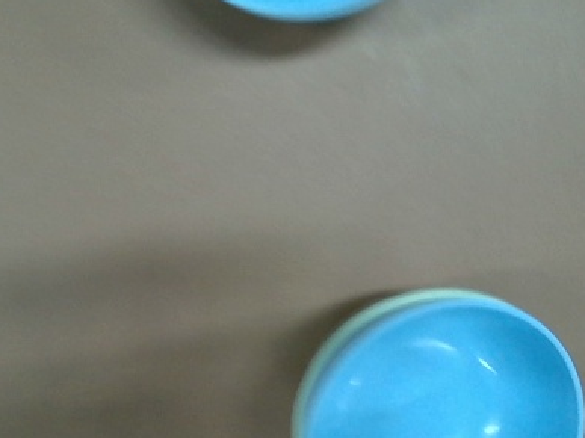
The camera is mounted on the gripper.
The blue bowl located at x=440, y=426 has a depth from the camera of 31 centimeters.
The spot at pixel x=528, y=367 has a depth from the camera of 29 centimeters.
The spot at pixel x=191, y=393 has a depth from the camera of 32 centimeters.
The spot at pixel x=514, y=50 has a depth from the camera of 31 centimeters.
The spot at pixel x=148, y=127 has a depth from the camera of 30 centimeters.
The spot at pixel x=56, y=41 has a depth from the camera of 29 centimeters.
